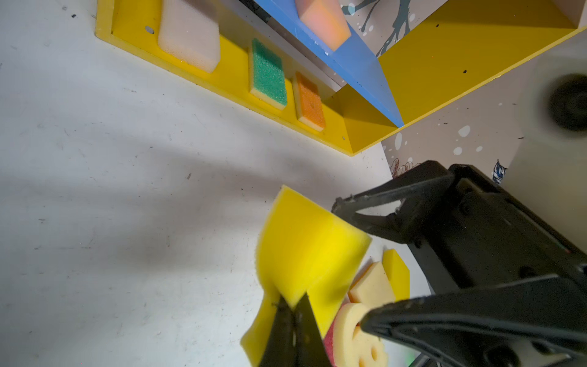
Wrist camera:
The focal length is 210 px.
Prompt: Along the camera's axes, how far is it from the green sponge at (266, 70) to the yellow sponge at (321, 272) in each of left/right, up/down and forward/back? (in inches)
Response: 2.3 inches to the right; 8.6 inches down; 10.9 inches back

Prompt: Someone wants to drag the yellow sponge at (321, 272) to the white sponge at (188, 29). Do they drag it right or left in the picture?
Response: Left

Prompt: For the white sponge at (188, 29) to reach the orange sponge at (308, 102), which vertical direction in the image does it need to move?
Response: Down

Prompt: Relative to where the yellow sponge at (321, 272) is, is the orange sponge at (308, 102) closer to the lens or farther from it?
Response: Farther

